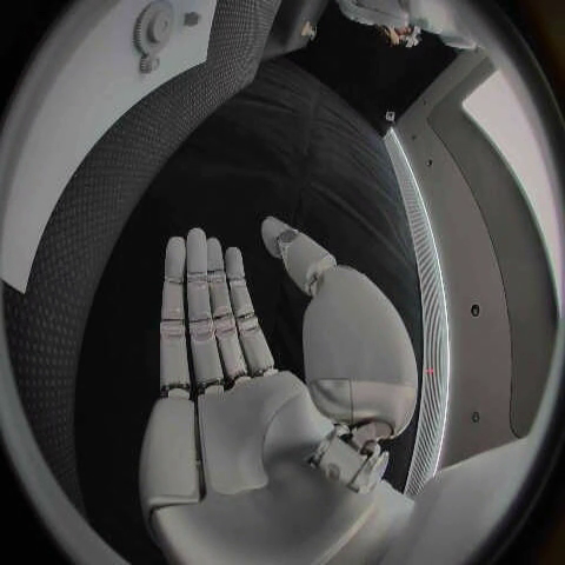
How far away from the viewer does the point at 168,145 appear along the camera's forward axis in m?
0.22

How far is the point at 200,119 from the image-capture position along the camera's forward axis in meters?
0.29
